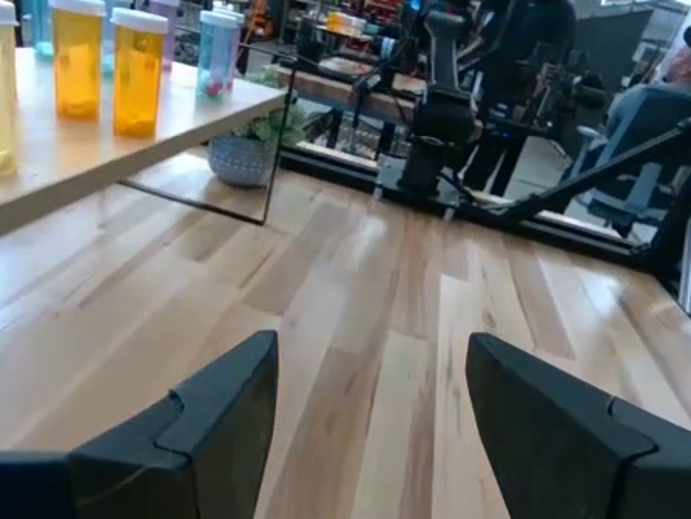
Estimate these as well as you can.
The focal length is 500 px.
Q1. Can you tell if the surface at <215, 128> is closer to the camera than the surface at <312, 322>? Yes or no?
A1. yes

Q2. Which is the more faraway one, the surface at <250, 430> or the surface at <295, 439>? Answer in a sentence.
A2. The farther one is the surface at <295, 439>.

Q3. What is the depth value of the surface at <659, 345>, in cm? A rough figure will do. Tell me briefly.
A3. Maybe 53 cm.

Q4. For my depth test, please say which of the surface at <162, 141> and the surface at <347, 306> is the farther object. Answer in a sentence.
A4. The surface at <347, 306> is the more distant one.

